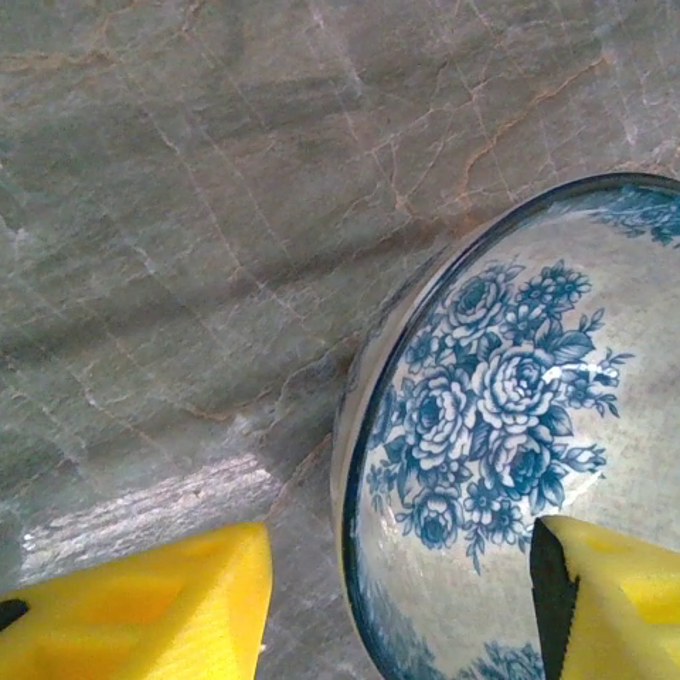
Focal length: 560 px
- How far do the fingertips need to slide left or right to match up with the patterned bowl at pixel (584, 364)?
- Right by 2.0 in.
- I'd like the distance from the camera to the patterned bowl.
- 6.2 in.
